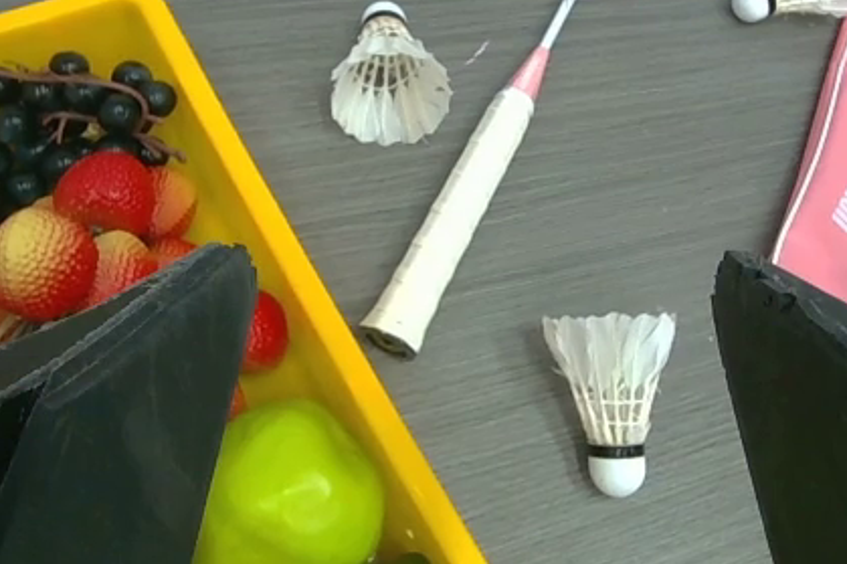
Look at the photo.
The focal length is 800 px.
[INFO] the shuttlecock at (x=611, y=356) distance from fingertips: 24 cm
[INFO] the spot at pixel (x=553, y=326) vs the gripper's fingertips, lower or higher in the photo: lower
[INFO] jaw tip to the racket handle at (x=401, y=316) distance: 23 cm
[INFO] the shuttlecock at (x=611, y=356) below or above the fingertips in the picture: below
